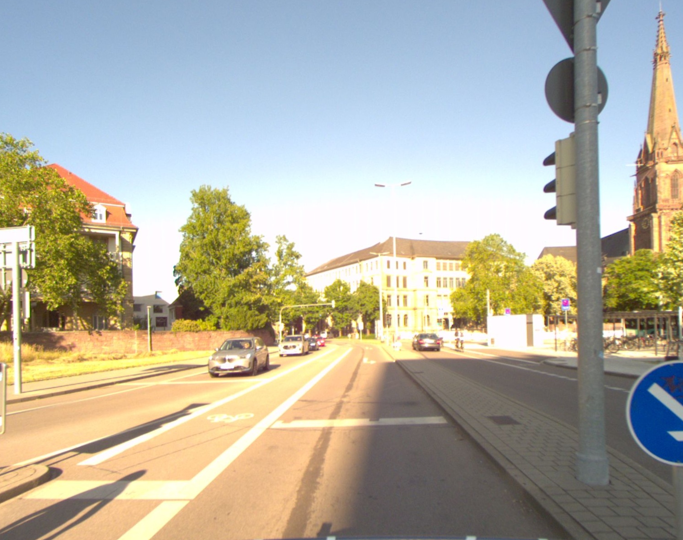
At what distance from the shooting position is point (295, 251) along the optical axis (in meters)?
58.5

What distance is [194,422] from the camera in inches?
309

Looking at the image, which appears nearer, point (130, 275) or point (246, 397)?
point (246, 397)

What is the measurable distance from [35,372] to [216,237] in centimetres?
3778

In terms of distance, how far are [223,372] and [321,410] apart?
8.38m

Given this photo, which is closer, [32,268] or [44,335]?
[32,268]

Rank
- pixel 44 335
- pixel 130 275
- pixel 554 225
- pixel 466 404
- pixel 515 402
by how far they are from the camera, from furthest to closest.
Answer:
1. pixel 130 275
2. pixel 44 335
3. pixel 515 402
4. pixel 466 404
5. pixel 554 225

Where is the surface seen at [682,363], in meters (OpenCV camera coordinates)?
(15.04, 4.19, 18.25)

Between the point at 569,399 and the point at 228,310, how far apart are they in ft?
151

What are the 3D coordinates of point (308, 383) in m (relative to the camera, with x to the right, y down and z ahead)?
(-1.14, 3.90, 13.79)

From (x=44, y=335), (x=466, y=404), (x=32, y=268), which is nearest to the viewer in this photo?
(x=466, y=404)

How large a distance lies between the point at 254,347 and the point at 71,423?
9091 millimetres

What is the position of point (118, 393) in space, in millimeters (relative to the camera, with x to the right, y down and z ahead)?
(-7446, 4110, 13161)

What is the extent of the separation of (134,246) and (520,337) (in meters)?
54.5

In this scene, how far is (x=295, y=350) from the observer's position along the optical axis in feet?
101

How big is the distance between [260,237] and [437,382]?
4770 centimetres

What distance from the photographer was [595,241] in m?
3.50

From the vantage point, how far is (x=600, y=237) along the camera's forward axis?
3562 millimetres

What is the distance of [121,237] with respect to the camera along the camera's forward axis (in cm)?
5160

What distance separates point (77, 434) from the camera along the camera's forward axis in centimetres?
726

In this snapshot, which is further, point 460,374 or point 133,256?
point 133,256

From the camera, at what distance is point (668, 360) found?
21.5 m

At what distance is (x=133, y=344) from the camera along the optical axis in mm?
39358
